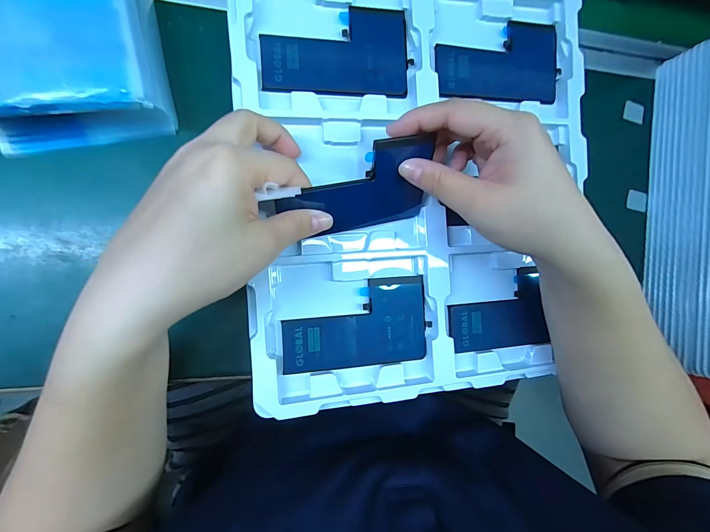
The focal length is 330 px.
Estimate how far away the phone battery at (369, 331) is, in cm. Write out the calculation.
Endpoints: (281, 332), (425, 317)
Real size ≈ 10.9 cm
Size in the image = sqrt((425 - 281)^2 + (332 - 317)^2) = 145 px
Distance = focal length * real size / size in the image = 330 * 10.9 / 145 = 24.8 cm
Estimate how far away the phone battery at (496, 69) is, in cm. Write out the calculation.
Endpoints: (434, 57), (556, 64)
Real size ≈ 10.1 cm
Size in the image = sqrt((556 - 434)^2 + (64 - 57)^2) = 122 px
Distance = focal length * real size / size in the image = 330 * 10.1 / 122 = 27.3 cm
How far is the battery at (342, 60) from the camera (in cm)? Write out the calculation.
Endpoints: (259, 50), (406, 50)
Real size ≈ 11.0 cm
Size in the image = 406 - 259 = 147 px
Distance = focal length * real size / size in the image = 330 * 11.0 / 147 = 24.7 cm
